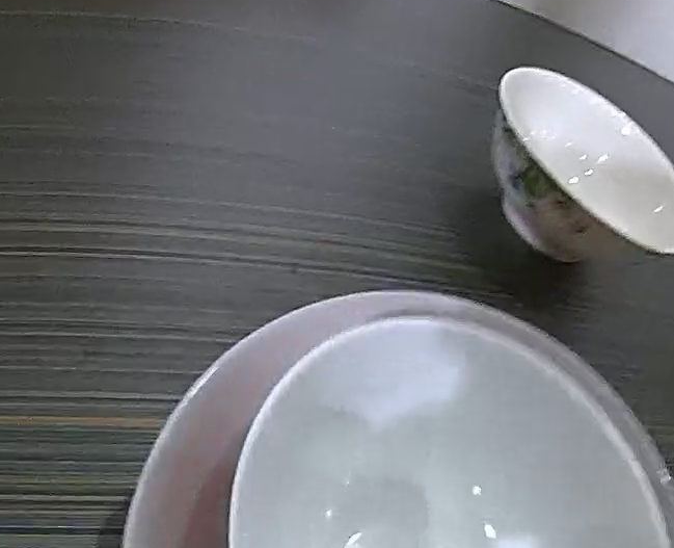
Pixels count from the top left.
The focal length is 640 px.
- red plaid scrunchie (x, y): Not in frame
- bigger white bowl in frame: Yes
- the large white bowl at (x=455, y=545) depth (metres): 0.157
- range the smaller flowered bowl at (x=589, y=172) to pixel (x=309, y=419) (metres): 0.233
